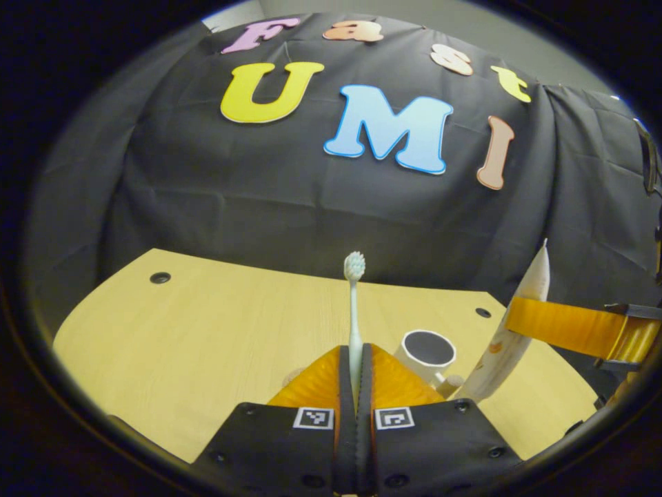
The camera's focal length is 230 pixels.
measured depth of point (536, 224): 688mm
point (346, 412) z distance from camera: 67mm
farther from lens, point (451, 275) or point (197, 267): point (451, 275)
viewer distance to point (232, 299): 458mm
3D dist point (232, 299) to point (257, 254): 274mm
